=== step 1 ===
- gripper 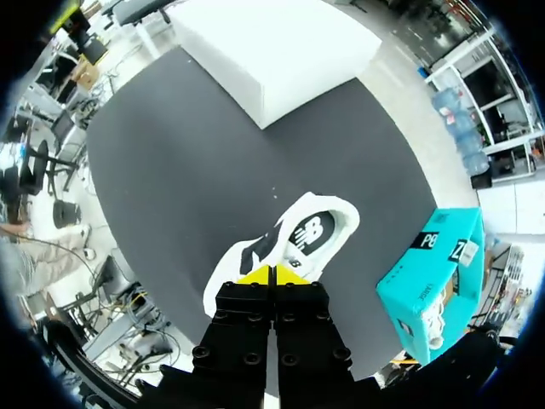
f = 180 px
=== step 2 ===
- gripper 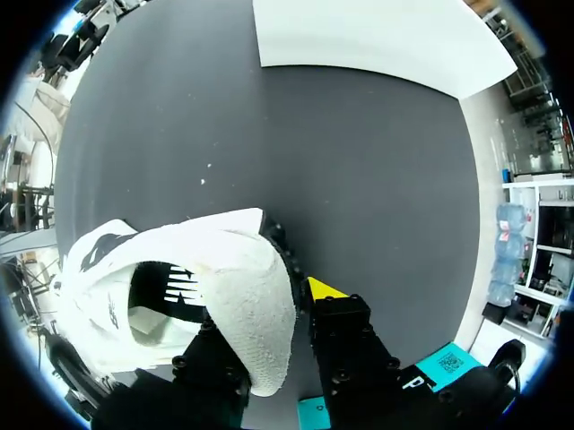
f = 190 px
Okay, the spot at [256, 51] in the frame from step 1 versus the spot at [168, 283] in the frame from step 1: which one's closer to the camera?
the spot at [256, 51] in the frame from step 1

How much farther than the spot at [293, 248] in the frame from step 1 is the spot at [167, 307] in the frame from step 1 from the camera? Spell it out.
six centimetres

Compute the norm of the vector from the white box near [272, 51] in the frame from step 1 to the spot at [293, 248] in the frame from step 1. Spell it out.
twenty-seven centimetres

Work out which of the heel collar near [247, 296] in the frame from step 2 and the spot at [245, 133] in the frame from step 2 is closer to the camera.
the heel collar near [247, 296] in the frame from step 2

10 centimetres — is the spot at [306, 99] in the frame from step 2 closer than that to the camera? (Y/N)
N

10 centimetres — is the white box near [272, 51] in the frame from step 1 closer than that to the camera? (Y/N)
N

